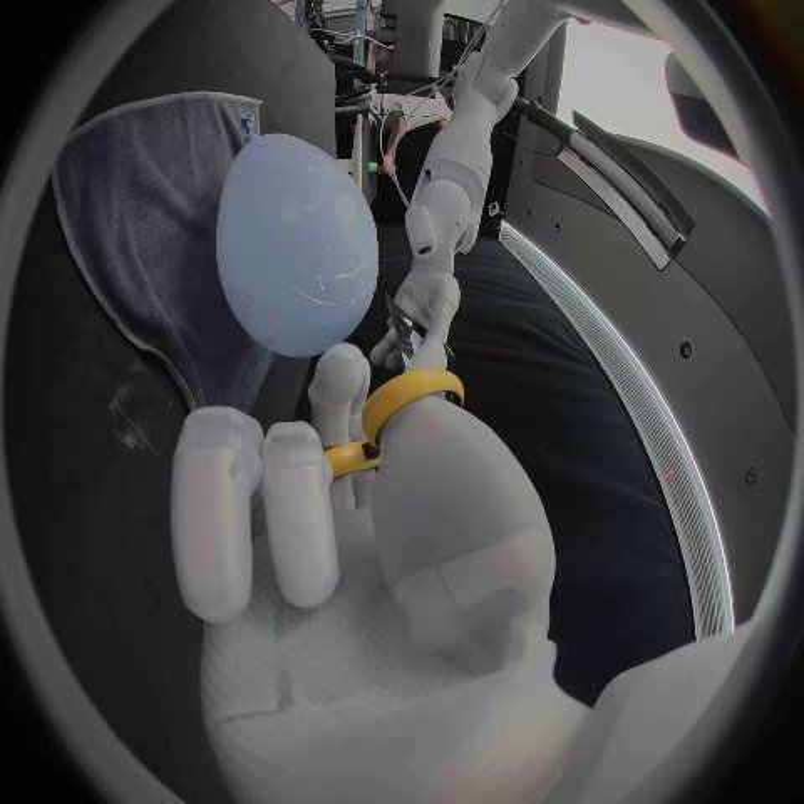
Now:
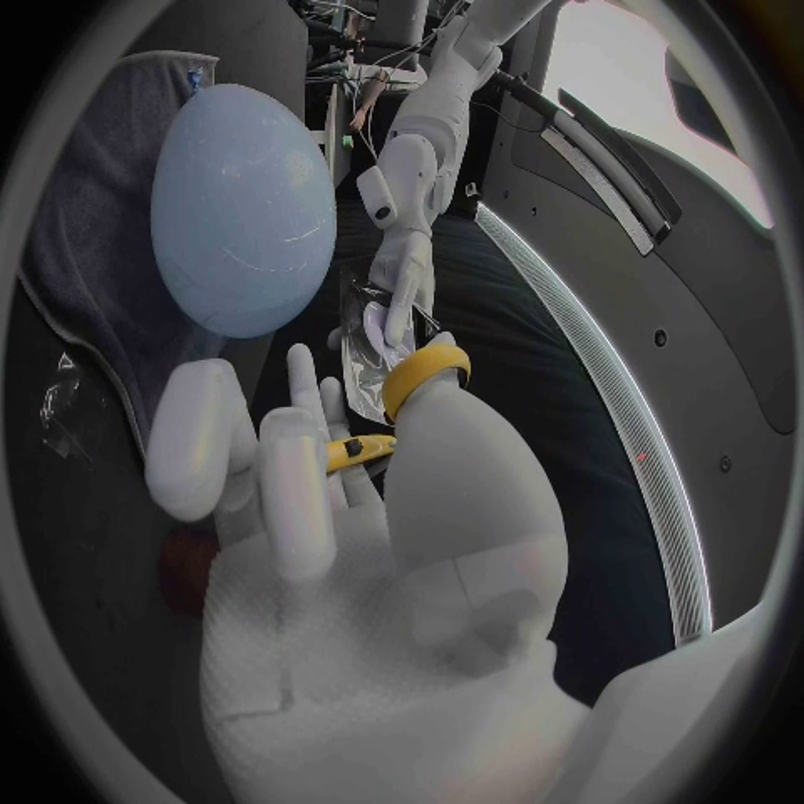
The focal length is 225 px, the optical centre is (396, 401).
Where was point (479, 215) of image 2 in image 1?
[503, 233]
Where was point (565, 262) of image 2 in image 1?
[588, 277]
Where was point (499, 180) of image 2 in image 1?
[521, 198]
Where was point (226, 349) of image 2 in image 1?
[273, 366]
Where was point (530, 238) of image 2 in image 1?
[553, 255]
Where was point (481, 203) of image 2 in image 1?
[504, 221]
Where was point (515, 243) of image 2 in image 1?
[538, 260]
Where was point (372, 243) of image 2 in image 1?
[401, 266]
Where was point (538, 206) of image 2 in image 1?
[560, 222]
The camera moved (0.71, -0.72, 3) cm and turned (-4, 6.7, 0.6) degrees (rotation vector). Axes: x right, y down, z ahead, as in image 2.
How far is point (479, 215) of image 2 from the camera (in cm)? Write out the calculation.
Match in image 1: (503, 233)
Lens distortion: too large to triangulate
Depth by eye: about 240.8 cm
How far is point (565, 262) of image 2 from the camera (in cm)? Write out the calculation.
Match in image 1: (588, 277)
Lens distortion: too large to triangulate
Depth by eye: about 130.6 cm
